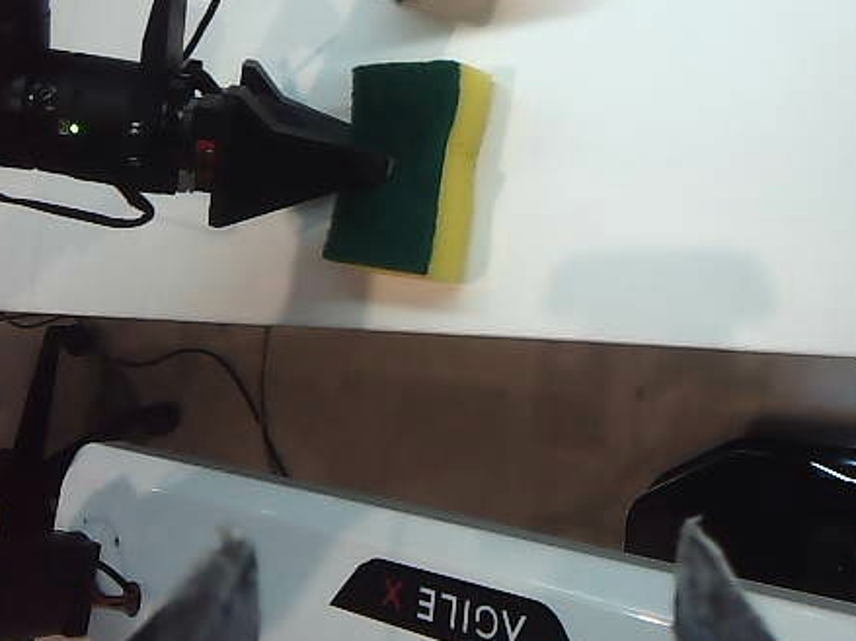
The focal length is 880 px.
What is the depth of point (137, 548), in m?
0.536
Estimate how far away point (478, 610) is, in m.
0.388
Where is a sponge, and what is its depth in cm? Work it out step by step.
Pixel: (418, 112)
Opposite edges: (393, 269), (427, 63)
Size in the image = √((427 − 393)² + (269 − 63)²) = 209 px
Physical size ≈ 10.0 cm
Distance = focal length × physical size / size in the image = 880 × 10.0 / 209 = 42.1 cm
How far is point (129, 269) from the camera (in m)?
0.597
